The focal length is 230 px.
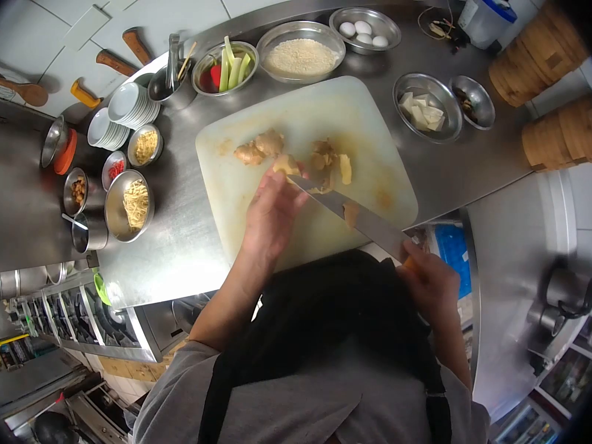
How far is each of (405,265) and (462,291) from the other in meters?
0.618

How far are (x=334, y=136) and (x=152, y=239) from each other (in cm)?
49.0

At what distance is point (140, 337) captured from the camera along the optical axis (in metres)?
0.624

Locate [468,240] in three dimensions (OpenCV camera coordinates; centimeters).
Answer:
(42.6, 4.5, 44.1)

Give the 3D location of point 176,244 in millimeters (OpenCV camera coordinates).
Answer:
(-278, 54, 481)

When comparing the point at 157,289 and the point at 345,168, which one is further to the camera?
the point at 157,289

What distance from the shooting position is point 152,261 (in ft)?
1.598

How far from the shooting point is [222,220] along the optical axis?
44.1cm

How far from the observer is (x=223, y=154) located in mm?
442

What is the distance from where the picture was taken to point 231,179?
437 mm

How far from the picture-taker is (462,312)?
67.6 centimetres

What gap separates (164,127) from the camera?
49.1cm

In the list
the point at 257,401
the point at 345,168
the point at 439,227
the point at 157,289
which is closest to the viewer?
the point at 257,401

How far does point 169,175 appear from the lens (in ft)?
1.600

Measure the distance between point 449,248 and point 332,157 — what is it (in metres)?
0.555

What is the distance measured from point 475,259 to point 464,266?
29.8 centimetres

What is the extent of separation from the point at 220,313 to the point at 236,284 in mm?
56

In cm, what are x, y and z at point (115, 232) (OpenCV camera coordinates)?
(-45.9, 2.7, 44.6)

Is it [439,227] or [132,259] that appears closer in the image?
[132,259]

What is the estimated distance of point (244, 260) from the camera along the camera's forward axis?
13.36 inches

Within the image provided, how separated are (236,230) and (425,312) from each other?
370mm

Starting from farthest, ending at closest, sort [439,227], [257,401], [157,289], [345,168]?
[439,227] → [157,289] → [345,168] → [257,401]
